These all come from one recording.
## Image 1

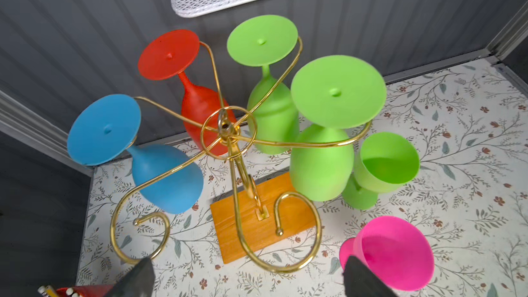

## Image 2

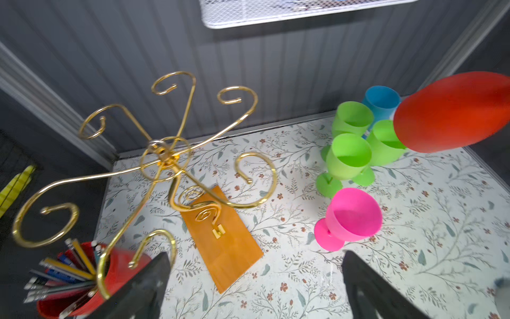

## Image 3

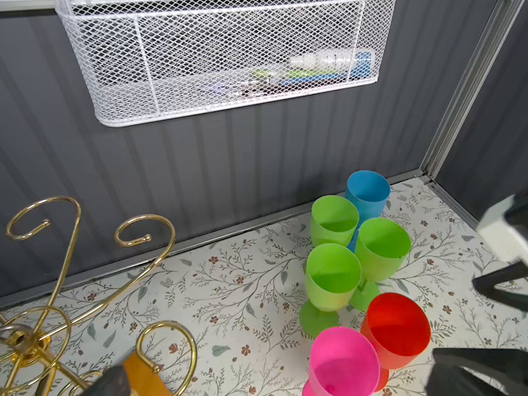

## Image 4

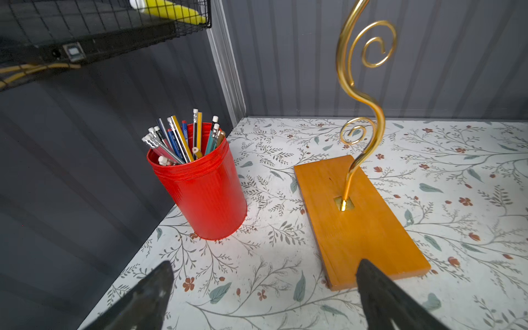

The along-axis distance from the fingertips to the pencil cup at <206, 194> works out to 5.8 inches.
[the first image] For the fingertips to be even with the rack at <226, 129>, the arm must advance 5.1 inches.
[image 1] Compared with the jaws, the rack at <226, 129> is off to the left.
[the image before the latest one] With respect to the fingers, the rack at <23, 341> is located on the left.
